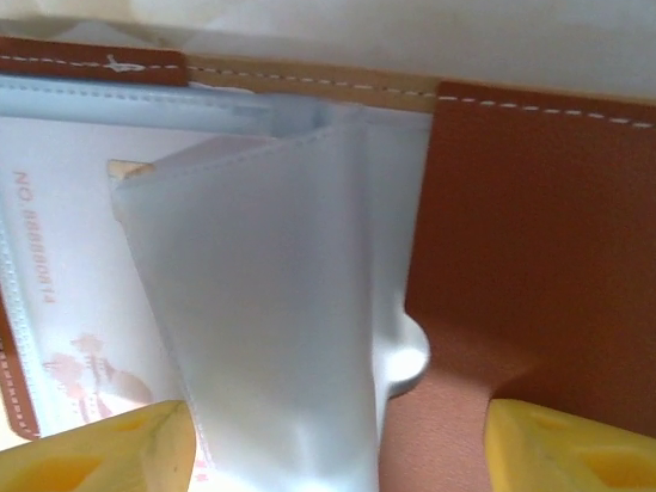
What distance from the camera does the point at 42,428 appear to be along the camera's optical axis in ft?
0.41

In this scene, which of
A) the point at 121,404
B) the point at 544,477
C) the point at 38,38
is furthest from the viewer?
the point at 121,404

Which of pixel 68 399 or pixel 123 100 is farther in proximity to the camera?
pixel 68 399

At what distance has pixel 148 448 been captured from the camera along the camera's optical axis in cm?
7.4

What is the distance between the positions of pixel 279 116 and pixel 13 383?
0.10 m

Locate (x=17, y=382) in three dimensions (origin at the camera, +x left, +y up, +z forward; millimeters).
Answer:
(81, -36, 122)

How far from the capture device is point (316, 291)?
0.276 ft

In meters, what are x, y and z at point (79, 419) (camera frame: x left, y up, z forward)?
(0.063, -0.044, 0.120)

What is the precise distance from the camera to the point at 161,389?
10.9 cm

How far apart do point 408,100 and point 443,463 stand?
0.256ft

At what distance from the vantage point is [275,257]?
0.269 ft

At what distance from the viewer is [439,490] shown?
107 millimetres

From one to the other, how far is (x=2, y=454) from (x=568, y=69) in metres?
0.11

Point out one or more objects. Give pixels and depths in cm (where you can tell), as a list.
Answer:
- loose clear sleeve (277,312)
- whitish card (56,276): 10.4 cm

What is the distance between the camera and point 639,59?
0.07 metres

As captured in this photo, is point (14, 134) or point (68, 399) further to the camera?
point (68, 399)

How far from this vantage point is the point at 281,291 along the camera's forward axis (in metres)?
0.08

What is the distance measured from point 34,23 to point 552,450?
0.12 meters
